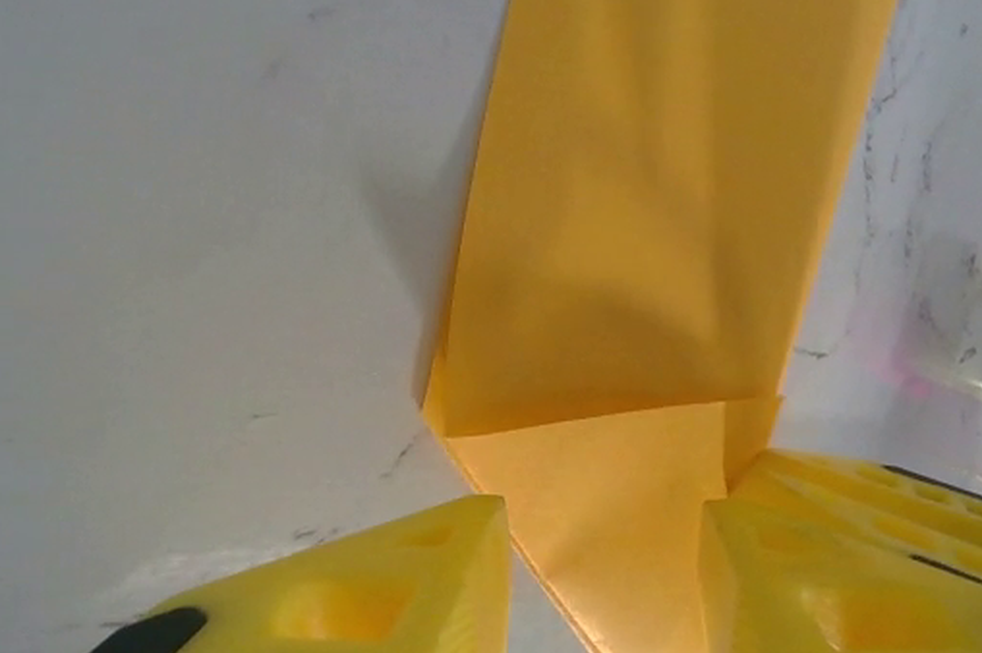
Using the gripper's own axes, the move from the fingertips to the paper seen at (702, 10) is 2 cm to the right, 5 cm up and 7 cm forward.
